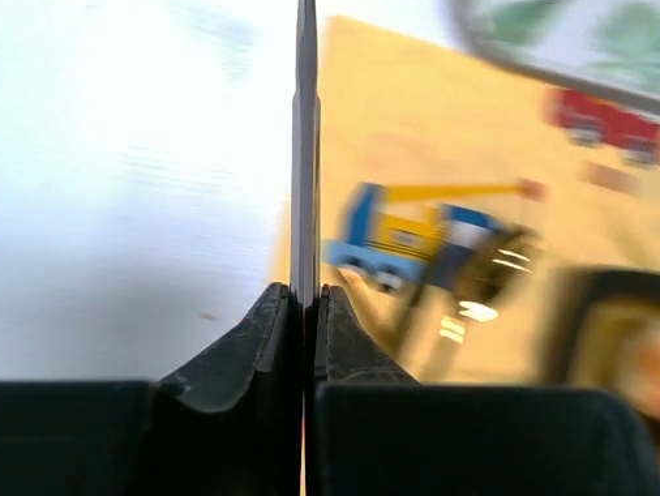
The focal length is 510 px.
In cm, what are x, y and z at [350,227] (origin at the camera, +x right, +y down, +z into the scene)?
(1.2, -1.2, 29.4)

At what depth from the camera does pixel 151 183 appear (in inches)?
10.34

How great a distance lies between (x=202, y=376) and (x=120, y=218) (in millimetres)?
201

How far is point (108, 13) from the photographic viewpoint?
247 mm

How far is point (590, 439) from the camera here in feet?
0.10

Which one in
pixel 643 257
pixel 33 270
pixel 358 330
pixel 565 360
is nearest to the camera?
pixel 358 330

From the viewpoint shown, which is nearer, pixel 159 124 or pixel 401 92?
pixel 159 124

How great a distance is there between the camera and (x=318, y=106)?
0.28m

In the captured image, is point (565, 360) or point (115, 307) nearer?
point (115, 307)

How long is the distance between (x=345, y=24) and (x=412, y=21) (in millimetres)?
41

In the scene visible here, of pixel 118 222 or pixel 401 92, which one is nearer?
pixel 118 222

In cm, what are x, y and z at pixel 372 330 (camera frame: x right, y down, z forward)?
(2.5, 4.9, 30.5)

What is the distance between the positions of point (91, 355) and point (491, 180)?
9.76 inches

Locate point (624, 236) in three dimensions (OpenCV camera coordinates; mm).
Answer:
(200, -8, 347)

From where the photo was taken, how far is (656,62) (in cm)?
33.5

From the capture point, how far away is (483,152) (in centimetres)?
31.0

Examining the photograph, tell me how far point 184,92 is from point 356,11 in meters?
0.10

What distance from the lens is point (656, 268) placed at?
0.36m

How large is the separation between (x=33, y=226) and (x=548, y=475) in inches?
10.72

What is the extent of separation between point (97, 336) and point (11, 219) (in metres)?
0.07

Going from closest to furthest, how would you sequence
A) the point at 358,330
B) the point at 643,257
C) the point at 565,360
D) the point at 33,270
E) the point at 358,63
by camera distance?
the point at 358,330, the point at 33,270, the point at 358,63, the point at 565,360, the point at 643,257

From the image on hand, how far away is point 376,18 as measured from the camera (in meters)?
0.28

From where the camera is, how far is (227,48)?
26.4 cm
